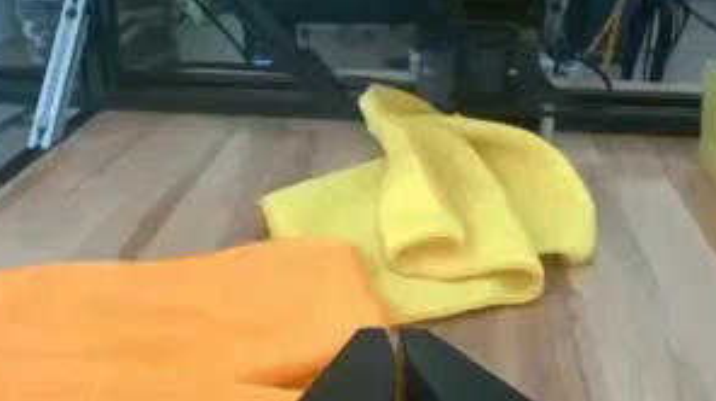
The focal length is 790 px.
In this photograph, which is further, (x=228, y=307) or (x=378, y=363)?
(x=228, y=307)

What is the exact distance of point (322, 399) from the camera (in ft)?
0.26

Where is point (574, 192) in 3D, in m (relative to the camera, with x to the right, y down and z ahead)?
(0.144, -0.005, 0.534)

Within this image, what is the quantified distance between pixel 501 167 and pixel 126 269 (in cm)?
27.8

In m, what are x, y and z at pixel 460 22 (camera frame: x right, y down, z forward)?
(0.087, -0.153, 0.689)

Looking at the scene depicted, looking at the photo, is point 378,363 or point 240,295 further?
point 240,295

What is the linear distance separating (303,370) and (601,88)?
513 millimetres

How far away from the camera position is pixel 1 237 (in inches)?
19.57

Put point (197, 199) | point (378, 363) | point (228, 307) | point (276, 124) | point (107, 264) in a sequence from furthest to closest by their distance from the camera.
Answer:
point (276, 124), point (197, 199), point (107, 264), point (228, 307), point (378, 363)

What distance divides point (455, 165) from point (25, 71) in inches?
19.40

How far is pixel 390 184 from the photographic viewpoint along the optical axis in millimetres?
523

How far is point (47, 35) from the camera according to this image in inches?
29.91

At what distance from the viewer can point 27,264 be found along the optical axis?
0.46 meters

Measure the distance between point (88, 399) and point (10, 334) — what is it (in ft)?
0.30

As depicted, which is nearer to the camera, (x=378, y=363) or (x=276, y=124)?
(x=378, y=363)

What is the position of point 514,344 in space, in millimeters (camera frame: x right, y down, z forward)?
(79, 74, 403)

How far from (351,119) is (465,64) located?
113mm

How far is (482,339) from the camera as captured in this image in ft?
1.34

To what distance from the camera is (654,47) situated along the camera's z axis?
157.7 centimetres

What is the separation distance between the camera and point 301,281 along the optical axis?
1.416ft

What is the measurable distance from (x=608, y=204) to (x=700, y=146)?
16.5 cm

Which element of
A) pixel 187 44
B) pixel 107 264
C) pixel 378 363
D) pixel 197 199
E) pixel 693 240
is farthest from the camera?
pixel 187 44

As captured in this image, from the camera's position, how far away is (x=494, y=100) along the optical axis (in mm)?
698
